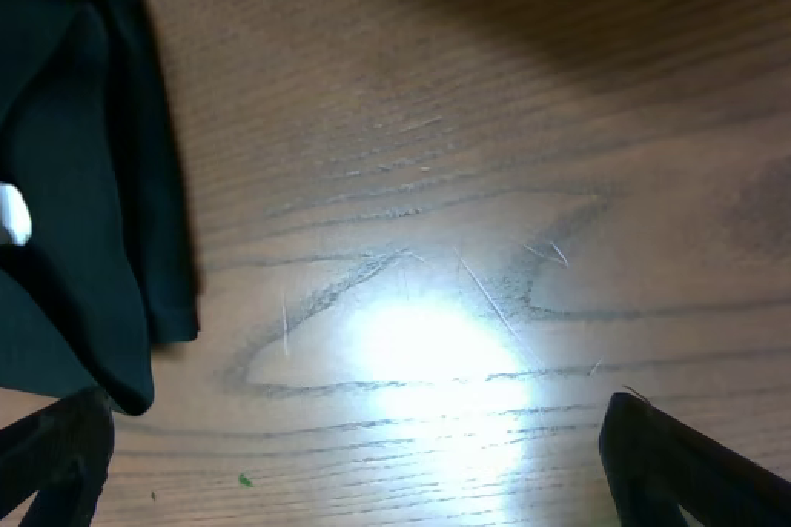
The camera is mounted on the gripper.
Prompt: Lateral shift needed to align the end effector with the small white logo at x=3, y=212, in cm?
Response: 14.2 cm to the left.

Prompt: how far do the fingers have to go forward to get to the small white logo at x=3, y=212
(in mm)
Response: Approx. 113 mm.

